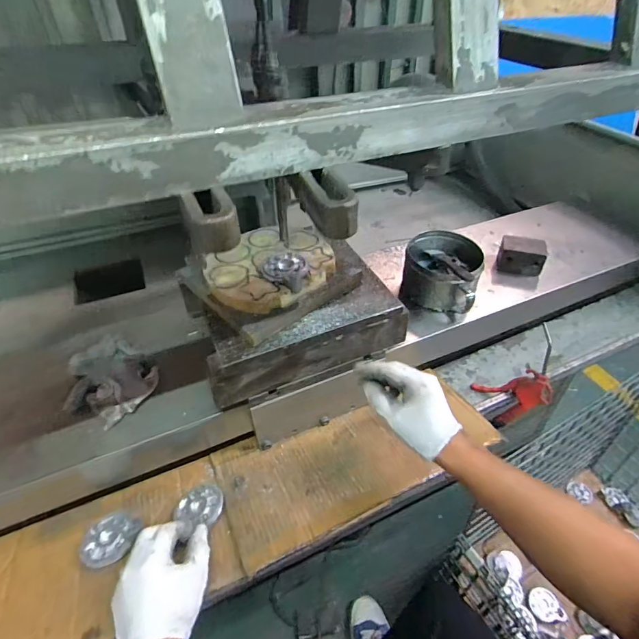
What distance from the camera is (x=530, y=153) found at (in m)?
1.052

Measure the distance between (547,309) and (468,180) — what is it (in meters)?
0.659

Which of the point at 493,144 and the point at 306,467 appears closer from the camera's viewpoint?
the point at 306,467

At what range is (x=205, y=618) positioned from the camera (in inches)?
44.83

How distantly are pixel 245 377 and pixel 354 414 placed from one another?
0.224 metres

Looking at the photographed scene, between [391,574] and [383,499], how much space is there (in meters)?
0.755

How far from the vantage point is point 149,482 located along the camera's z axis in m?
0.613

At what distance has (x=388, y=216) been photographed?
4.140ft

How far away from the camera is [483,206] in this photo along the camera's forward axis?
49.26 inches

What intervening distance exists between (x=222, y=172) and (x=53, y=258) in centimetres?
94.1

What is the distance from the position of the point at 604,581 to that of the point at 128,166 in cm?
52.3

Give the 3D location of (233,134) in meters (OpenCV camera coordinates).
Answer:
(-0.058, -0.127, 0.277)

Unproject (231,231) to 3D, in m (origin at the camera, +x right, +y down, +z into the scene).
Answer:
(-0.058, -0.059, 0.273)

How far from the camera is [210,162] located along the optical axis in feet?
0.931

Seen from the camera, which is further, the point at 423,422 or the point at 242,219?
the point at 242,219

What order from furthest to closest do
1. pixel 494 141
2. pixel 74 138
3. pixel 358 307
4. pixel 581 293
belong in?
1. pixel 494 141
2. pixel 581 293
3. pixel 358 307
4. pixel 74 138

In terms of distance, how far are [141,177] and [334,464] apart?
46.3 centimetres

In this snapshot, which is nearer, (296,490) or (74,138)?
(74,138)

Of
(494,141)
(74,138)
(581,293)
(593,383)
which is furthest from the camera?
(593,383)

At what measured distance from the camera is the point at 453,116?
33.3cm

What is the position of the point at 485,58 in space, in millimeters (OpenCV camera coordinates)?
(144, -227, 338)

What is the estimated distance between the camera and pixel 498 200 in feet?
3.911

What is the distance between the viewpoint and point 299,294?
548 millimetres
